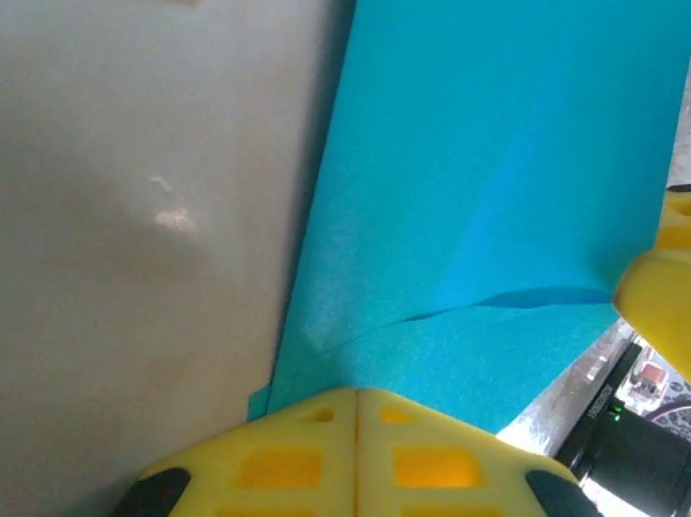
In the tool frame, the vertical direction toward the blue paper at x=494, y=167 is up.
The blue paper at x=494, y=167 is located 5.1 centimetres from the end effector's fingertips.
